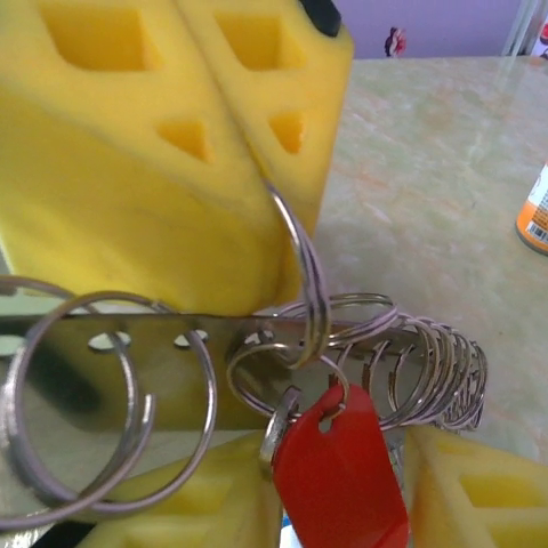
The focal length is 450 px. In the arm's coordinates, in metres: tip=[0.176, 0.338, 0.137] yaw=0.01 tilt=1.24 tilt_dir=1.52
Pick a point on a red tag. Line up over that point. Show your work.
Red tag: pixel (335, 478)
Going straight down, the gripper lands at: (344, 449)
Error right in the picture ≈ -0.003 m
Error up in the picture ≈ -0.011 m
Picture right, in the arm's axes = (cos(yaw), sin(yaw)) = (cos(0.01), sin(0.01)) = (1.000, 0.010)
Picture up, in the arm's axes = (-sin(yaw), cos(yaw)) = (-0.010, 1.000)
Move = error right · picture right + error up · picture up = -0.003 · (1.000, 0.010) + (-0.011) · (-0.010, 1.000) = (-0.003, -0.011) m
Target = tip + move = (0.176, 0.338) + (-0.003, -0.011) = (0.173, 0.327) m
Distance to move = √((-0.003)² + (-0.011)²) = 0.011 m
Lined up before moving (within 0.02 m)? 0.011 < 0.02, so yes
